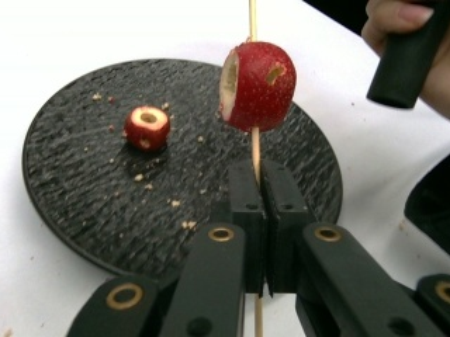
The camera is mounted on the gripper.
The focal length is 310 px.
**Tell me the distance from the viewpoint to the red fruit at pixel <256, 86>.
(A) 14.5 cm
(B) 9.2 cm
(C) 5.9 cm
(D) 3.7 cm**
(B) 9.2 cm

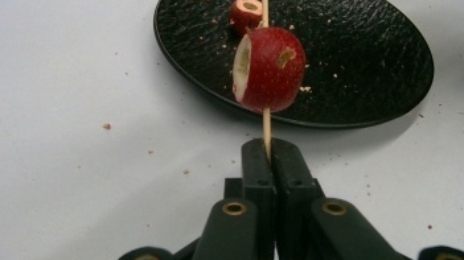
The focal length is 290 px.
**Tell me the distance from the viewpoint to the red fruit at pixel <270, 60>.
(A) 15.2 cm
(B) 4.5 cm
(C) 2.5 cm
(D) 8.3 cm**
(D) 8.3 cm

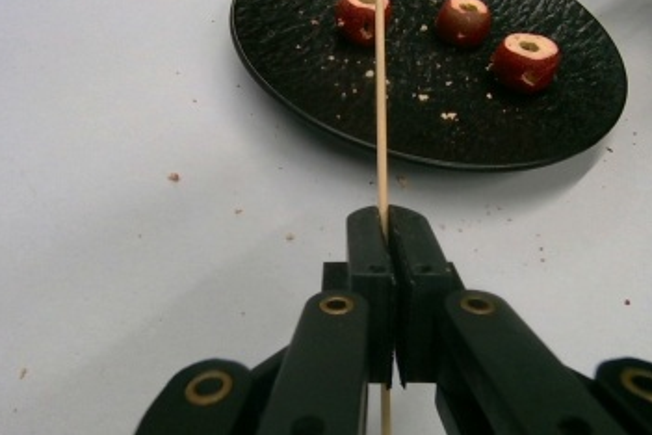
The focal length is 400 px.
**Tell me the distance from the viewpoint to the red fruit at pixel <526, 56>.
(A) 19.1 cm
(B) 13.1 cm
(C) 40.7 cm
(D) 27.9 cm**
(A) 19.1 cm

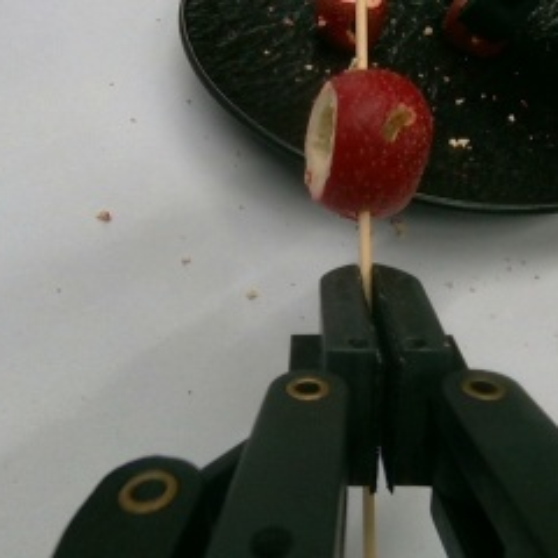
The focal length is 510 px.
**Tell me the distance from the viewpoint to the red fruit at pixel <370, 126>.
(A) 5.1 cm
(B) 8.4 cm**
(B) 8.4 cm

